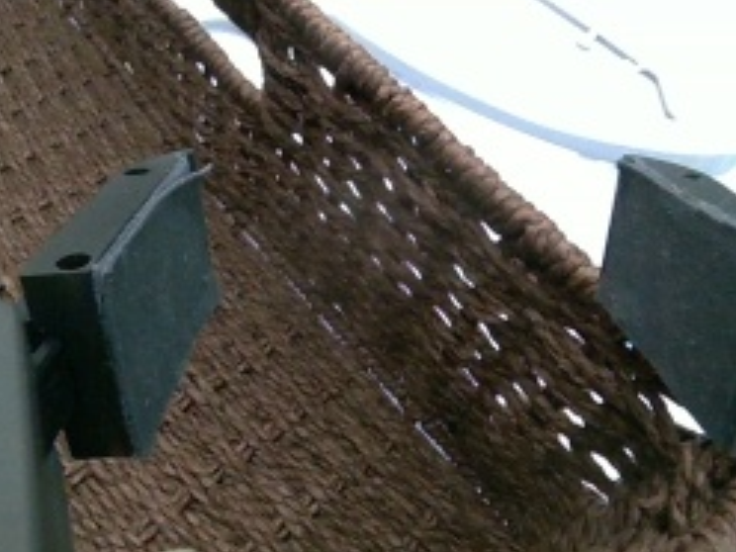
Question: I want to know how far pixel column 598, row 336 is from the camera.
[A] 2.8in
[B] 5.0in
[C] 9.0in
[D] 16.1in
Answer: [B]

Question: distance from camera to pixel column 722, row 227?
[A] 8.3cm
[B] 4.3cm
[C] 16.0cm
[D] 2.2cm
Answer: [A]

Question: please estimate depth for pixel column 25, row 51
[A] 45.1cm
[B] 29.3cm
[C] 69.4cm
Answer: [B]

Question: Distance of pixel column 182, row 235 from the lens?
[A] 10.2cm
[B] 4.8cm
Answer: [A]

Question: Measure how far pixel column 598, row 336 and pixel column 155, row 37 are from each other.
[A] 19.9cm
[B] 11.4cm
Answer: [A]

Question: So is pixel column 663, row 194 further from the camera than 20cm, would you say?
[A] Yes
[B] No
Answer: [B]

